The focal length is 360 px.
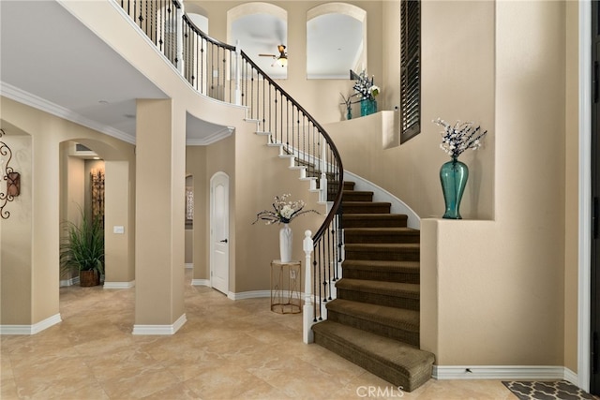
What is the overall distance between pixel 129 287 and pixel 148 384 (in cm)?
404

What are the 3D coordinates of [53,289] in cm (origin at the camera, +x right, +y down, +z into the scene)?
(-322, 118, 468)

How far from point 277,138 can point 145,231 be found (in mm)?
3499

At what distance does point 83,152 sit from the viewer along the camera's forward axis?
698 cm

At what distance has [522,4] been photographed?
10.3ft

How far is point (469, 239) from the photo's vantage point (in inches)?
122

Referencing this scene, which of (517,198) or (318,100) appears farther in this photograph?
(318,100)

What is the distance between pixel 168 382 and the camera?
3027mm

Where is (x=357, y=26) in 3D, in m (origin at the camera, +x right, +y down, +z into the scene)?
(1.32, -3.97, 8.17)

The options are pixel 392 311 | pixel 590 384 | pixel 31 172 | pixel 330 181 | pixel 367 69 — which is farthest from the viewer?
pixel 367 69

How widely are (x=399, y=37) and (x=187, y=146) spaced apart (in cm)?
434

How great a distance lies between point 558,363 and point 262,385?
8.33ft

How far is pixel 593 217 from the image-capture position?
111 inches

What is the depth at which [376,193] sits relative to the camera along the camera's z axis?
19.3 feet

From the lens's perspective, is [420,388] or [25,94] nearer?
[420,388]

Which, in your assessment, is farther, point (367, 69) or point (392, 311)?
point (367, 69)

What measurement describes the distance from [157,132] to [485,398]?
4156 mm

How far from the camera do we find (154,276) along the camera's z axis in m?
4.20

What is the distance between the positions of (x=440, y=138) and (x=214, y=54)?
216 inches

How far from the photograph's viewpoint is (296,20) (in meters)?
7.36

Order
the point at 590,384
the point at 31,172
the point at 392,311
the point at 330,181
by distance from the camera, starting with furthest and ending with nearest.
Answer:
the point at 330,181
the point at 31,172
the point at 392,311
the point at 590,384

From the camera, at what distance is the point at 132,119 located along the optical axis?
5.25 meters

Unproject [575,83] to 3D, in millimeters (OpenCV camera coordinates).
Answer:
(2298, -971, 2984)
